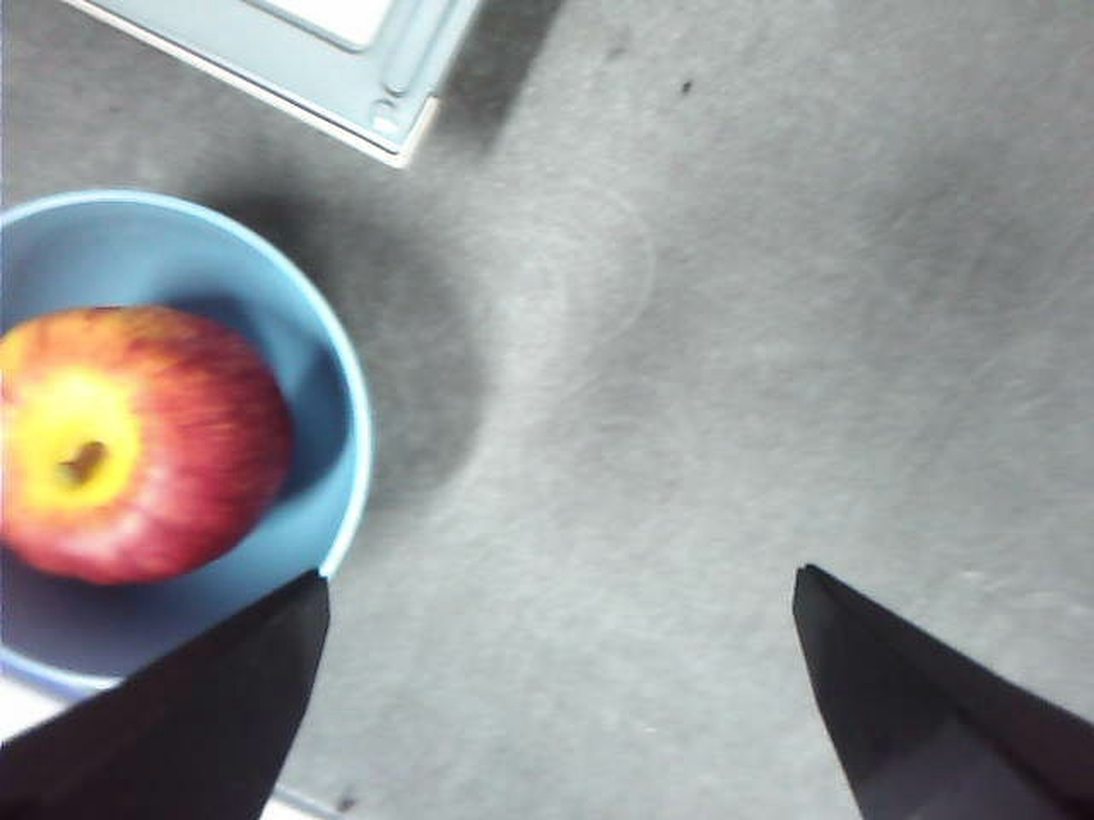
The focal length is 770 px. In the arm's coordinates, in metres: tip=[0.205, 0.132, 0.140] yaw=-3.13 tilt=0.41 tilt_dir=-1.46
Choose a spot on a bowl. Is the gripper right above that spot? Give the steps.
Bowl: pixel (334, 393)
Where the gripper would land: (576, 516)
Offset right in the image: about -0.074 m
Offset up in the image: about 0.037 m
Image right, in the arm's axes = (cos(yaw), sin(yaw)) = (cos(-3.13), sin(-3.13)) = (-1.000, -0.012)
Image up, in the arm's axes = (-sin(yaw), cos(yaw)) = (0.012, -1.000)
Move = offset right * image right + offset up * image up = -0.074 * (-1.000, -0.012) + 0.037 * (0.012, -1.000) = (0.074, -0.036) m
New position = tip + move = (0.205, 0.132) + (0.074, -0.036) = (0.279, 0.096) m
Length of the move = sqrt(0.074^2 + (-0.036)^2) = 0.082 m
Lined up (within 0.02 m)? 0.082 >= 0.02, so no
